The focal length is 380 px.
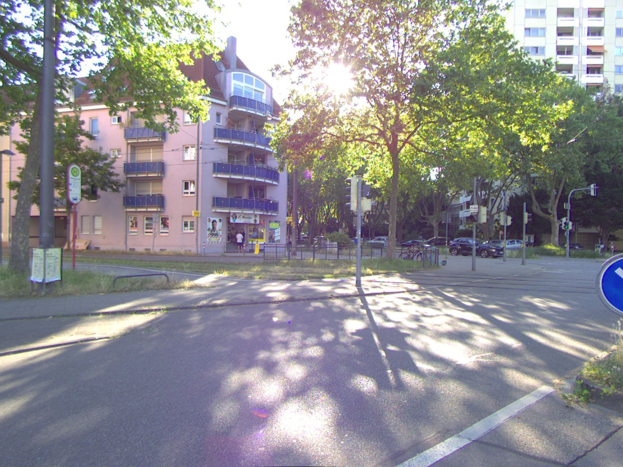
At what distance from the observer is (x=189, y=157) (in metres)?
30.5

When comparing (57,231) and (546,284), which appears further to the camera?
(57,231)

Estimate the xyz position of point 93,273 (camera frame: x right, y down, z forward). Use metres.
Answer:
(-7.37, 1.29, 12.73)

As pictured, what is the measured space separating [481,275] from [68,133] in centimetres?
3117

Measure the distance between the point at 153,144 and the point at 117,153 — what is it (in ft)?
11.1

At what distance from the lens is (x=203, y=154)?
3065 cm

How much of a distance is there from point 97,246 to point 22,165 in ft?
62.4

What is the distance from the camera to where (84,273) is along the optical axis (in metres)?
12.4

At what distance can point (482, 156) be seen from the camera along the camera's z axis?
21.7 metres

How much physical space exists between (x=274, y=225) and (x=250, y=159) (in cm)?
644

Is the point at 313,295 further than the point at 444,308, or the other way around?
the point at 313,295

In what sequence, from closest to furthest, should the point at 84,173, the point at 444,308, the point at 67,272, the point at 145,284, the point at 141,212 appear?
the point at 444,308, the point at 145,284, the point at 67,272, the point at 84,173, the point at 141,212

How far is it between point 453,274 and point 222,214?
69.0 ft

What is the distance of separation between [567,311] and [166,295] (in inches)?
364

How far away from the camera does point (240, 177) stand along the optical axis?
108ft

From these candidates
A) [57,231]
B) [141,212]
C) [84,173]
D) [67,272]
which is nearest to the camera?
[67,272]

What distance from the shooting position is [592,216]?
49.1 m

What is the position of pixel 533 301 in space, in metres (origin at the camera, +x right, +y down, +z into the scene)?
(5.49, 1.62, 9.65)

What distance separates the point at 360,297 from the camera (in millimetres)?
9829

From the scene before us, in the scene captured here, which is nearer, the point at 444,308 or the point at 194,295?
the point at 444,308

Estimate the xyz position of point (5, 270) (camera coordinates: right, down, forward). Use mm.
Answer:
(-9399, 1099, 11494)

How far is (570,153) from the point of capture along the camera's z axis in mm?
35597

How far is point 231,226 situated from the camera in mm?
33755
